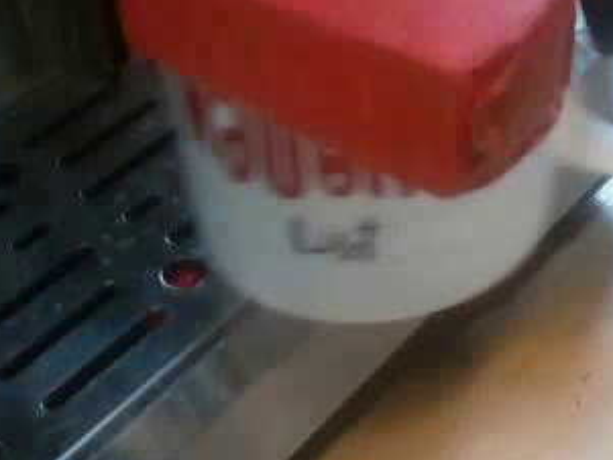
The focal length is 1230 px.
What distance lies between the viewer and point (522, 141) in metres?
0.12

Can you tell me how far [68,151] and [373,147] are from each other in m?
0.23

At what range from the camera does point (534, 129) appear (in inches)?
4.76

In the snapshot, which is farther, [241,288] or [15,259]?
[15,259]

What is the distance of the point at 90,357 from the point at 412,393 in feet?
0.32

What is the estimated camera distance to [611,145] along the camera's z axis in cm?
26.3

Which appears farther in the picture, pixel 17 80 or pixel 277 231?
pixel 17 80

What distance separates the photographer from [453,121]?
10.9cm

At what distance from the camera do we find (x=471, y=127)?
0.361 ft

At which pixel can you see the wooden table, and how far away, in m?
(603, 456), 0.312 m

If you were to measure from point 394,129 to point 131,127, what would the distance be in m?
0.23

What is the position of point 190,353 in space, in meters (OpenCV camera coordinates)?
(-0.026, 0.027, 0.272)

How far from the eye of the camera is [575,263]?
1.201 feet

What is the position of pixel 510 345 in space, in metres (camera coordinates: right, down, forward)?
(0.056, 0.032, 0.344)

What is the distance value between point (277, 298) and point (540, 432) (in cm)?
9.5

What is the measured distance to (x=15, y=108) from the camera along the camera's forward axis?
354 millimetres

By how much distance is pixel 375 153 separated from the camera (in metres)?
0.12

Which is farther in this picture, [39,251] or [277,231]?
[39,251]
